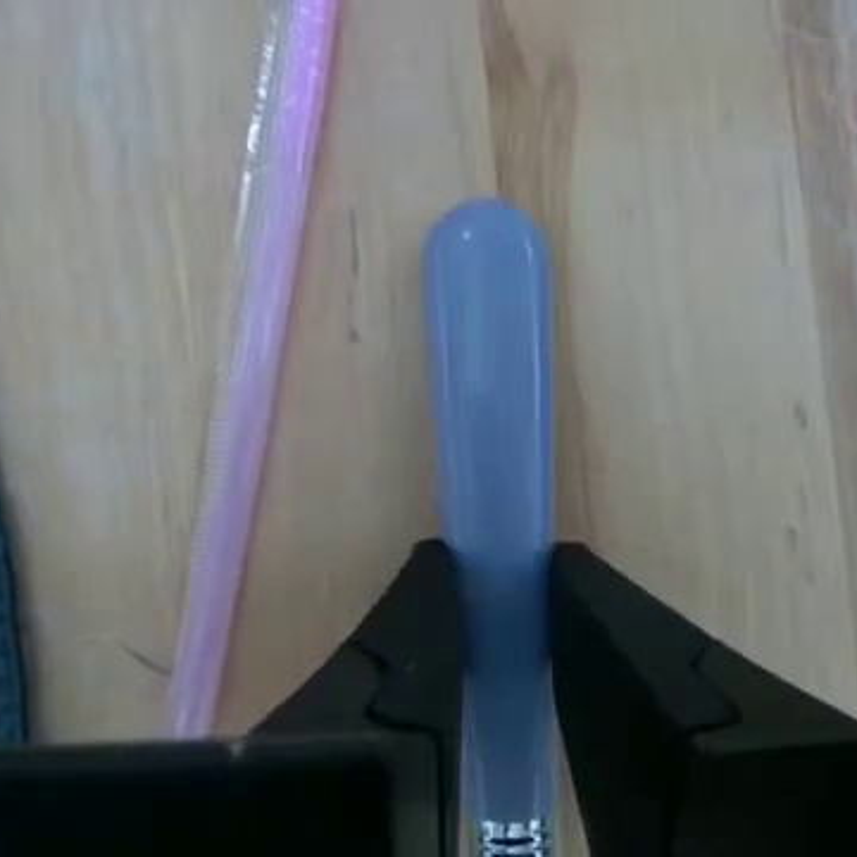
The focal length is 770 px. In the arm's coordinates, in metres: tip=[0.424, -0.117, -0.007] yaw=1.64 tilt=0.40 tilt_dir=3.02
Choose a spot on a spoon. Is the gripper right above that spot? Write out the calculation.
Spoon: pixel (489, 379)
Going straight down, the gripper lands at: (496, 571)
Offset right in the image ~ -0.004 m
Offset up in the image ~ 0.024 m
Image right, in the arm's axes = (cos(yaw), sin(yaw)) = (cos(1.64), sin(1.64)) = (-0.069, 0.998)
Image up, in the arm's axes = (-sin(yaw), cos(yaw)) = (-0.998, -0.069)
Move = offset right * image right + offset up * image up = -0.004 * (-0.069, 0.998) + 0.024 * (-0.998, -0.069) = (-0.024, -0.006) m
New position = tip + move = (0.424, -0.117) + (-0.024, -0.006) = (0.400, -0.123) m
Distance to move = sqrt((-0.024)**2 + (-0.006)**2) = 0.025 m
Lined up (within 0.02 m)? 0.025 >= 0.02, so no
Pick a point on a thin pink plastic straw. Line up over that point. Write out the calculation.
Thin pink plastic straw: pixel (253, 379)
Going straight down, the gripper lands at: (496, 571)
Offset right in the image ~ -0.032 m
Offset up in the image ~ 0.026 m
Image right, in the arm's axes = (cos(yaw), sin(yaw)) = (cos(1.64), sin(1.64)) = (-0.069, 0.998)
Image up, in the arm's axes = (-sin(yaw), cos(yaw)) = (-0.998, -0.069)
Move = offset right * image right + offset up * image up = -0.032 * (-0.069, 0.998) + 0.026 * (-0.998, -0.069) = (-0.024, -0.034) m
New position = tip + move = (0.424, -0.117) + (-0.024, -0.034) = (0.400, -0.151) m
Distance to move = sqrt((-0.024)**2 + (-0.034)**2) = 0.042 m
Lined up before moving (within 0.02 m)? 0.042 >= 0.02, so no
